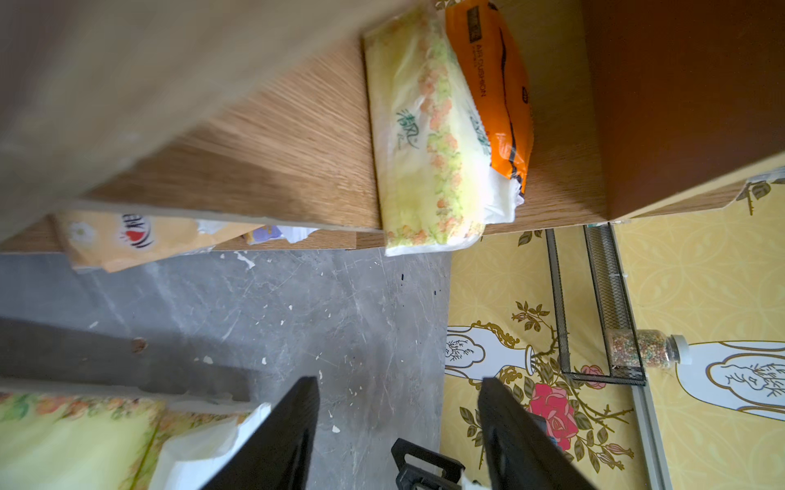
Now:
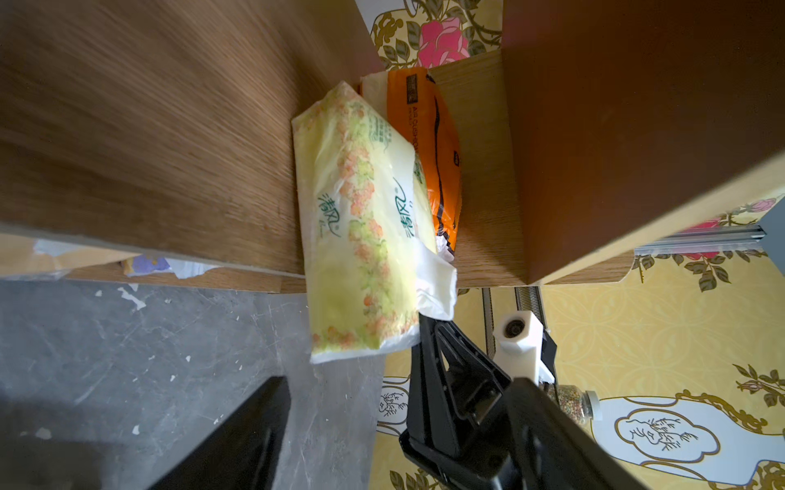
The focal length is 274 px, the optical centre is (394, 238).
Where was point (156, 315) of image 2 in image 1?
[263, 273]
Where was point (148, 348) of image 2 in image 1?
[262, 299]
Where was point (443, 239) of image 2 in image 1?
[516, 182]
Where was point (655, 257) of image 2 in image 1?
[772, 183]
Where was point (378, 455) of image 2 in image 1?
[448, 394]
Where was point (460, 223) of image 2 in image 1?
[530, 164]
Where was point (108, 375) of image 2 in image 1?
[240, 319]
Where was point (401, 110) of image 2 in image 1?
[464, 50]
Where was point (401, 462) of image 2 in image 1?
[469, 400]
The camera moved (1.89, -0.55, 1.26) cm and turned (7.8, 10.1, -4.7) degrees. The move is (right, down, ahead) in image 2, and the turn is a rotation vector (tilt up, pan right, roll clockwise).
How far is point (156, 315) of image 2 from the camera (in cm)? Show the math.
Same point in image 1: (263, 273)
Lens distortion: small
With the camera's turn undone = (263, 273) rotated by (-7.8, -10.1, 4.7) degrees = (188, 303)
Parallax in x = 188 - 156 = 32 px
Pixels from centre = 188 - 394 = -206 px
Depth = (focal length · move right - pixels from centre · move ahead) / parallax = (274 · 1.89 - (-206) · 1.26) / 32 = (517.86 - (-259.56)) / 32 = 777.42 / 32 = 24.3 cm
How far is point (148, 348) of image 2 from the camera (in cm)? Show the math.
Same point in image 1: (262, 299)
Lens distortion: small
With the camera's turn undone = (262, 299) rotated by (-7.8, -10.1, 4.7) degrees = (182, 334)
Parallax in x = 182 - 148 = 34 px
Pixels from centre = 182 - 394 = -212 px
Depth = (focal length · move right - pixels from centre · move ahead) / parallax = (274 · 1.89 - (-212) · 1.26) / 34 = (517.86 - (-267.12)) / 34 = 784.98 / 34 = 23.1 cm
